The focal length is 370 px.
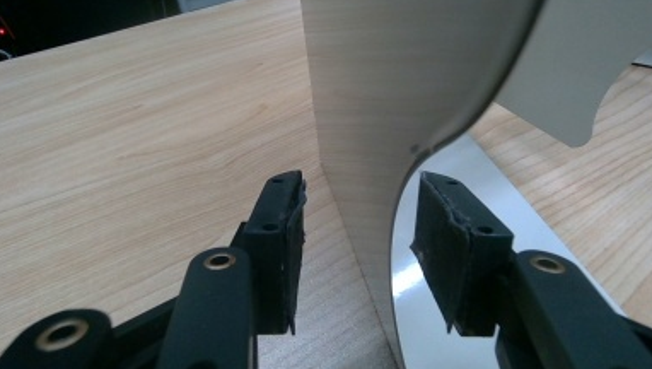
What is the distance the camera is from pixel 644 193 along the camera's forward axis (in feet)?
0.569

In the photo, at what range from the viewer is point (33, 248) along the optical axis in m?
0.178

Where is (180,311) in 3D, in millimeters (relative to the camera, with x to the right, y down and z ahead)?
(-23, 20, 58)

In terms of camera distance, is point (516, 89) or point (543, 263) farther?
point (516, 89)

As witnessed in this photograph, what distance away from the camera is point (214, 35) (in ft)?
1.165

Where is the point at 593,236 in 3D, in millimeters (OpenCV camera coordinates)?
(115, 22, 159)

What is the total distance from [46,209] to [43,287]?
0.179ft

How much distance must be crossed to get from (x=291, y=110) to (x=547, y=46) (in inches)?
5.89

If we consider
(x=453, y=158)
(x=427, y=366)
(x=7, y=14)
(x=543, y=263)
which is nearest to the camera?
(x=543, y=263)

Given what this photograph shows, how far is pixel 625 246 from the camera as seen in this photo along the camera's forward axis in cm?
15.4

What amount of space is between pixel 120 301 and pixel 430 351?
125 millimetres

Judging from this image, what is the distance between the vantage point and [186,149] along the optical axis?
0.739ft

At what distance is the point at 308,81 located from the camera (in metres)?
0.276

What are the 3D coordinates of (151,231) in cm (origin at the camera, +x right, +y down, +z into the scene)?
(-8.5, 2.3, 18.0)

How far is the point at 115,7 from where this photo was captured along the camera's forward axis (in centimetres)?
134.2

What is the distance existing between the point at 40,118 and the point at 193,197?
0.537ft

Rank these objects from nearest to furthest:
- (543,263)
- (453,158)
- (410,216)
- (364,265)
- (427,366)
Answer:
(543,263)
(427,366)
(364,265)
(410,216)
(453,158)

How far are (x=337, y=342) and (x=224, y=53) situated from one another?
0.886 ft

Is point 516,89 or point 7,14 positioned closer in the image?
point 516,89

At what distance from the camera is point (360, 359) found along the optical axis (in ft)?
0.425

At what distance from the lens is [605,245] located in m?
0.155

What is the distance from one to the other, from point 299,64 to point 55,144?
181 millimetres

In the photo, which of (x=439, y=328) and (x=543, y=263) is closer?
(x=543, y=263)
